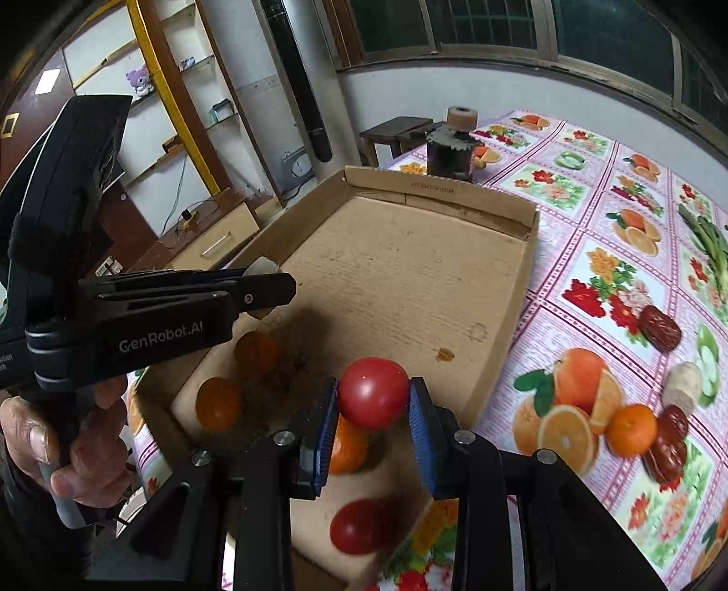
| point (371, 147) observed depth | 1.365 m |
| point (244, 353) observed depth | 0.166 m |
| point (452, 439) observed depth | 0.078 m |
